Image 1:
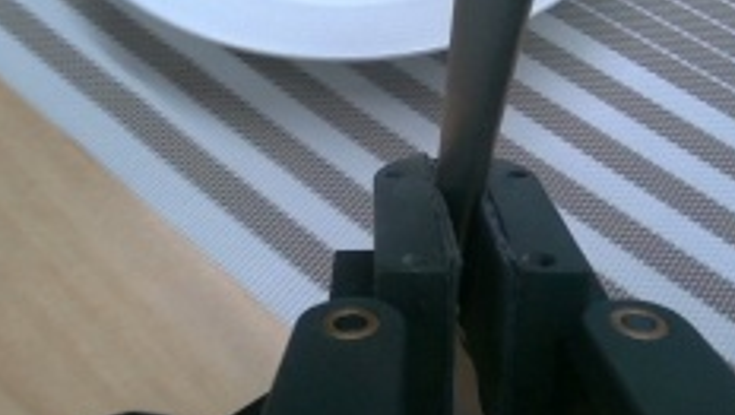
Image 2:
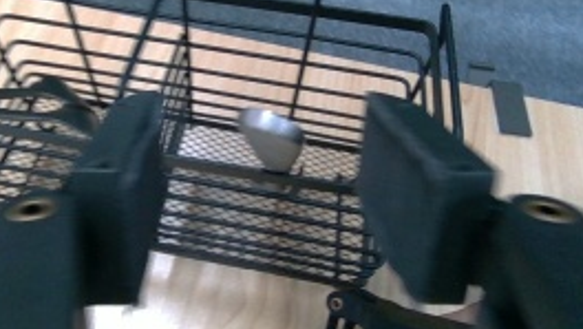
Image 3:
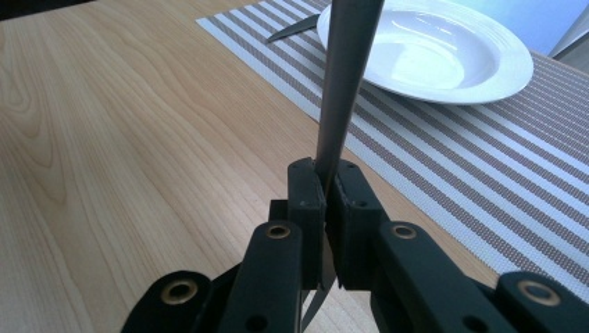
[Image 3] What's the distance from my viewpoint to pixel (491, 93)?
roughly 0.255 m
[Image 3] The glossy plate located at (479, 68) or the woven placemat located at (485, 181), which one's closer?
the woven placemat
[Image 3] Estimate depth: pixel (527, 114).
roughly 0.292 m
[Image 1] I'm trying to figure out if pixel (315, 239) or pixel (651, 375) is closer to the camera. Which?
pixel (651, 375)
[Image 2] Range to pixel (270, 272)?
roughly 0.251 m
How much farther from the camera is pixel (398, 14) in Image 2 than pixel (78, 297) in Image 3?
1.148 m
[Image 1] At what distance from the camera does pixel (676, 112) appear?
roughly 0.234 m
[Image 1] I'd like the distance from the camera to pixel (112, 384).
roughly 0.195 m
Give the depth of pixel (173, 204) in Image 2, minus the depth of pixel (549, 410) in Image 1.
0.200 m
